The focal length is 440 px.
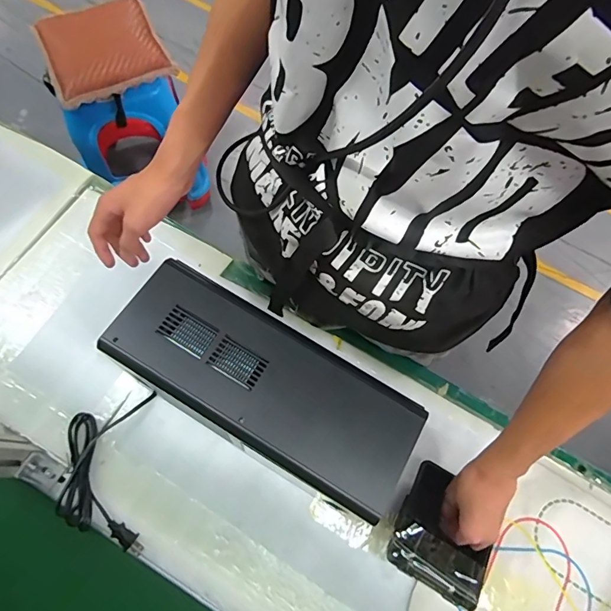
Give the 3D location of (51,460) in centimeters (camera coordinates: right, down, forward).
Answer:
(-35.3, 21.5, 60.8)

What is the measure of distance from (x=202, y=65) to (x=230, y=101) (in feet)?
0.133

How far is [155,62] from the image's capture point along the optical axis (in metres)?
1.121

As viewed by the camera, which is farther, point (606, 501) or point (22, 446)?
point (606, 501)

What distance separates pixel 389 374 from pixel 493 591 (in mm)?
321

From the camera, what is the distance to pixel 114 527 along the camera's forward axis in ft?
1.859

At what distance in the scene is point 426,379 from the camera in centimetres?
71.5

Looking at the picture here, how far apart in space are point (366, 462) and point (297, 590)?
0.251 metres

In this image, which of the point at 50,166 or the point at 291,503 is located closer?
the point at 291,503

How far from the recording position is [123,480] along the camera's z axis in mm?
598

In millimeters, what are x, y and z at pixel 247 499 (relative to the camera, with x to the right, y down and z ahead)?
(-81, 271, 613)

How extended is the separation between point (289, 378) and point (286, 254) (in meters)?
0.139

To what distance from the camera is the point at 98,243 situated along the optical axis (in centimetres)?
50.6

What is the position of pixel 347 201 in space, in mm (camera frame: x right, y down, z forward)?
(31, -78, 327)

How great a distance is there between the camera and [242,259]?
0.755 meters

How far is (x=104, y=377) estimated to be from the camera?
65.1 centimetres

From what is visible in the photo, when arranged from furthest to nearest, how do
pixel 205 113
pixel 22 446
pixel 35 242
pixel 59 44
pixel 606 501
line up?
pixel 59 44 > pixel 35 242 > pixel 606 501 > pixel 22 446 > pixel 205 113

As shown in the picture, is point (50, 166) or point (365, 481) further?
point (50, 166)

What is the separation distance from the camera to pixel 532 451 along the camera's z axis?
1.541ft

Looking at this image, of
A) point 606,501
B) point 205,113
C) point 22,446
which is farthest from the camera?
point 606,501

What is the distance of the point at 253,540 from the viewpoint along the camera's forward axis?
0.590 metres

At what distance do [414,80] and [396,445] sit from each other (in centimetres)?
35.7

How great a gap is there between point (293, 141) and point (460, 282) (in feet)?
0.609
